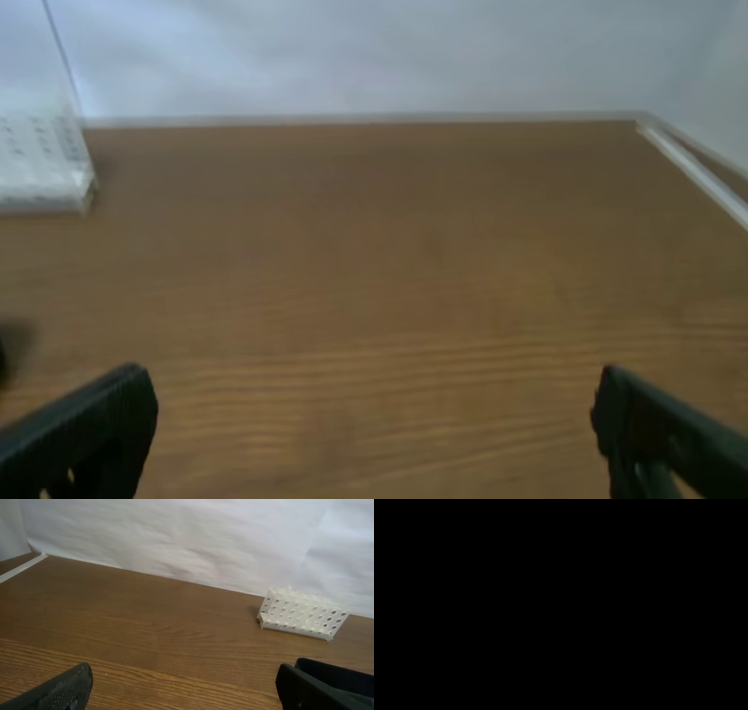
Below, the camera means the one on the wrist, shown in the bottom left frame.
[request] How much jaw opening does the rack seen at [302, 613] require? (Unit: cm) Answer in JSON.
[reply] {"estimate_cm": 10.0}
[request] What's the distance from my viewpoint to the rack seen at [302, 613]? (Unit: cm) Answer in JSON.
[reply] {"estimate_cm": 45.1}
